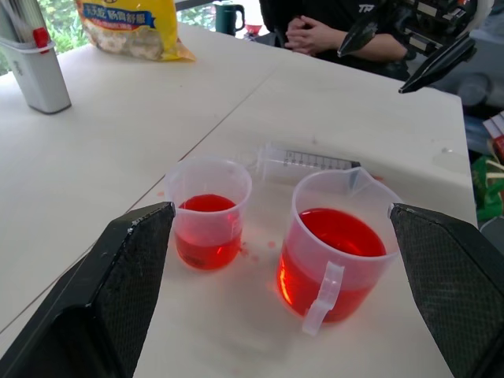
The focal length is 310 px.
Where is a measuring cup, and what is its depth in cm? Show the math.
Pixel: (209, 189)
Edges: (207, 157), (207, 269)
Apparent span = 269 − 157 = 112 px
Actual span ≈ 10.6 cm
Depth = focal length × actual span / apparent span = 310 × 10.6 / 112 = 29.3 cm
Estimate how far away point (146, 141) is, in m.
0.43
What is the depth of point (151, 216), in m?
0.08
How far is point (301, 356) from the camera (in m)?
0.25
